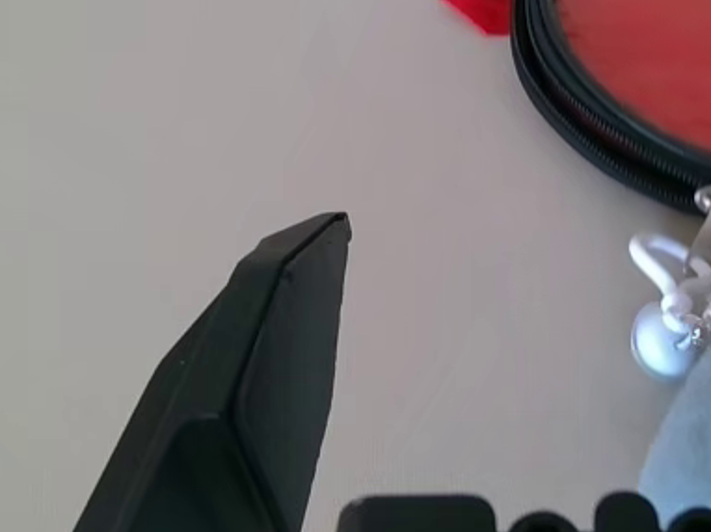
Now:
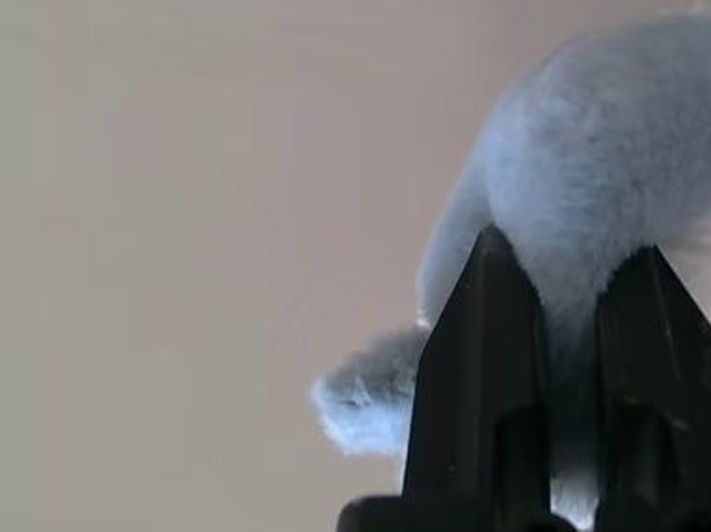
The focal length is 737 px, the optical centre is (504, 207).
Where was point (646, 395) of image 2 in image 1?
on the gripper
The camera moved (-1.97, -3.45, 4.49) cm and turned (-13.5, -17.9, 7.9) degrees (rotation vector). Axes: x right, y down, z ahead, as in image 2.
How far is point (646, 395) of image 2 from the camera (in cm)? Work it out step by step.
Match in image 1: it moves with the camera, so can't triangulate
Estimated depth ~ 8.1 cm
